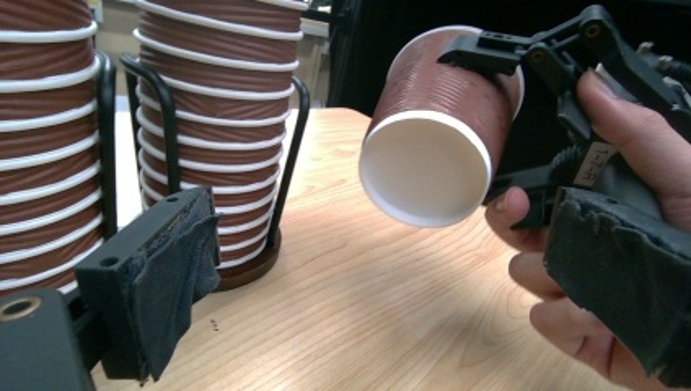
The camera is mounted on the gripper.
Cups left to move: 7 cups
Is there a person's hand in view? Yes, a person's hand is visible on the right side.
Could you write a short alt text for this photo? A hand and a black gripper hold up a brown paper cup near stacks of similar cups on a wooden table.
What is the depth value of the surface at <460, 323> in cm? 24.9 cm
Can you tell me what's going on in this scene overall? Stacks of brown, white-rimmed items stand in dark holders on the left of a light wood-grain surface. On the right, a hand works a black mechanical gripper that is holding one item tilted so its pale, round end faces the camera.
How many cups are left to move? There are 7 cups left to move.
